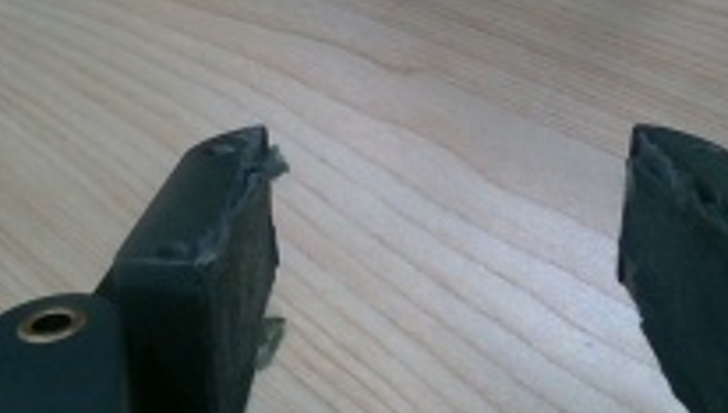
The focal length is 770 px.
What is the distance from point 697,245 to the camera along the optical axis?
8.2 centimetres

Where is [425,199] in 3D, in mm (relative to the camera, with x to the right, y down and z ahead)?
(16, -2, 194)

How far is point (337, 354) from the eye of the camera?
0.185 m

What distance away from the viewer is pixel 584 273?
172 millimetres

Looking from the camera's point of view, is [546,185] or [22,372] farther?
[546,185]

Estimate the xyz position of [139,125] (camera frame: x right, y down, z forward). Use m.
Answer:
(-0.070, -0.026, 0.240)

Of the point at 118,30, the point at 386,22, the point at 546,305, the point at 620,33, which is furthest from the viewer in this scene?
the point at 118,30

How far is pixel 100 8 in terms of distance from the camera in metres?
0.272

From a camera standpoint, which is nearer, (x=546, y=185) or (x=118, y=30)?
(x=546, y=185)

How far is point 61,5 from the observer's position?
0.281 metres

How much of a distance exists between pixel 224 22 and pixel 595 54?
0.119 m

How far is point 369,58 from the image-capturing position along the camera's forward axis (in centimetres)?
21.9

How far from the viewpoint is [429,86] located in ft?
0.682

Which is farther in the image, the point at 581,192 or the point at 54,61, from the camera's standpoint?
the point at 54,61

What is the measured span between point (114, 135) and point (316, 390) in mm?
110

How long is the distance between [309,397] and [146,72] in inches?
4.91

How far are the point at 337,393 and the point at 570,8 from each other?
4.57 inches

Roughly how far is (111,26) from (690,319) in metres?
0.232

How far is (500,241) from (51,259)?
133 millimetres

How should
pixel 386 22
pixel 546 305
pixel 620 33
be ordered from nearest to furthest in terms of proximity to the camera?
pixel 546 305, pixel 620 33, pixel 386 22

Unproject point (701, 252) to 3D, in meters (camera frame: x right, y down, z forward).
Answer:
(0.036, 0.005, 0.081)

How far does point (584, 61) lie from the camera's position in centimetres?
19.4

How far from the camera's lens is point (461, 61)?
20.7 centimetres
